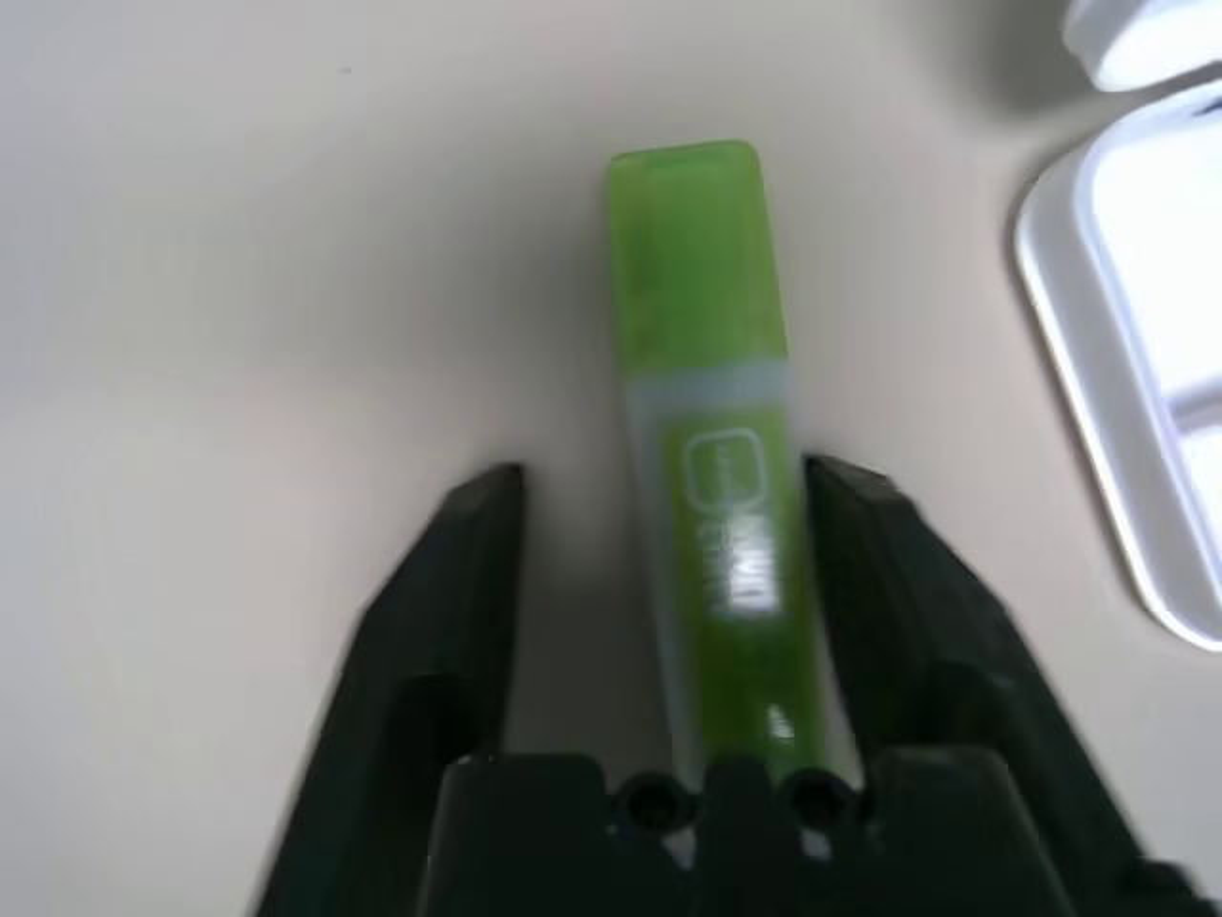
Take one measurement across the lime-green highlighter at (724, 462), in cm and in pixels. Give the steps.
Actual size ≈ 2.5 cm
Edges: (634, 474), (797, 454)
Size in pixels = √((797 - 634)² + (474 - 454)²) = 164 px
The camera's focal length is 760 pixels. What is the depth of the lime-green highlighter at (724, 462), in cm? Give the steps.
Depth = focal length × actual size / size in pixels = 760 × 2.5 / 164 = 11.6 cm
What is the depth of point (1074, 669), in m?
0.124
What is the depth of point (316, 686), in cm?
12.7
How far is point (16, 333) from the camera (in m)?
0.130
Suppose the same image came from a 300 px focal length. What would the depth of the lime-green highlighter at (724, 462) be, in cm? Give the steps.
Depth = focal length × actual size / size in pixels = 300 × 2.5 / 164 = 4.6 cm
